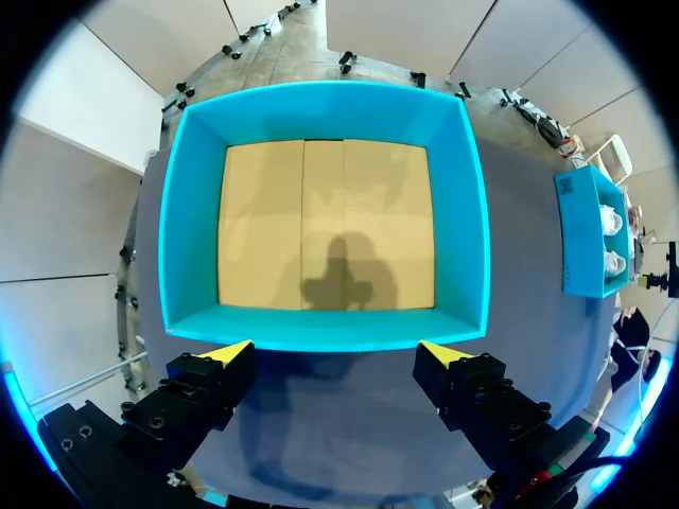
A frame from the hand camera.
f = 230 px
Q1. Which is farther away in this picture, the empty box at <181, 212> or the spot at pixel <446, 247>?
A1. Of the empty box at <181, 212> and the spot at pixel <446, 247>, the camera is farther from the spot at pixel <446, 247>.

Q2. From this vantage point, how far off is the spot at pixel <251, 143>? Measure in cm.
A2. The distance between the lens and the spot at pixel <251, 143> is 33.4 cm.

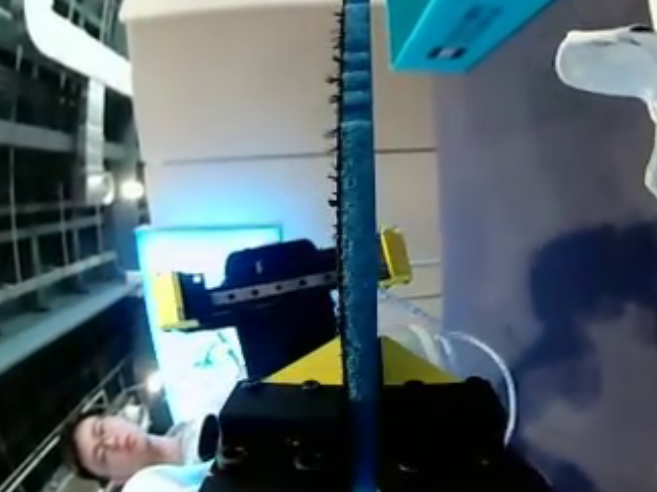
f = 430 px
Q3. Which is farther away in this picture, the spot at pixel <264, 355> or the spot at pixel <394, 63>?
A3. Of the spot at pixel <264, 355> and the spot at pixel <394, 63>, the camera is farther from the spot at pixel <394, 63>.

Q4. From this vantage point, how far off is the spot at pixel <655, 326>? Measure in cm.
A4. The distance between the lens and the spot at pixel <655, 326> is 29.6 cm.

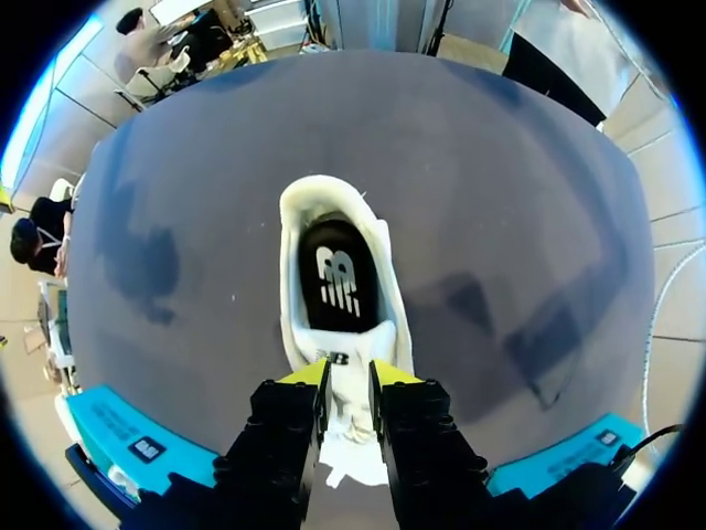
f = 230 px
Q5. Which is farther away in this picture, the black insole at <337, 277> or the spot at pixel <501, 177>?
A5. Of the black insole at <337, 277> and the spot at pixel <501, 177>, the camera is farther from the spot at pixel <501, 177>.

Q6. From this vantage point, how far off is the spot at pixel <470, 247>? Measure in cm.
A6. The distance between the lens and the spot at pixel <470, 247> is 22.4 cm.

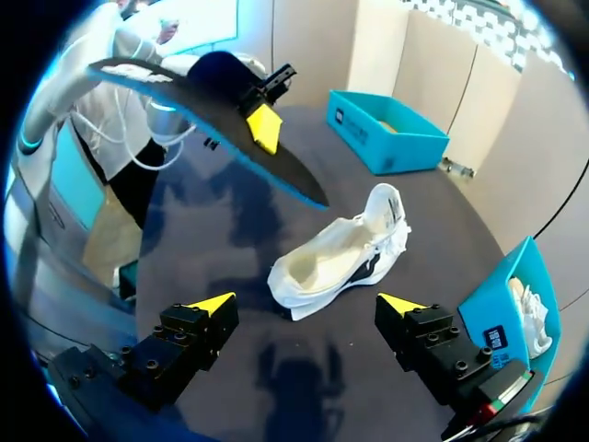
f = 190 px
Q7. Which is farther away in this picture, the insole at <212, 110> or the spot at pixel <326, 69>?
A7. Of the insole at <212, 110> and the spot at pixel <326, 69>, the camera is farther from the spot at pixel <326, 69>.

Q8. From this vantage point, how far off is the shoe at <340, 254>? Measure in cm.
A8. The distance between the lens and the shoe at <340, 254> is 31.5 cm.

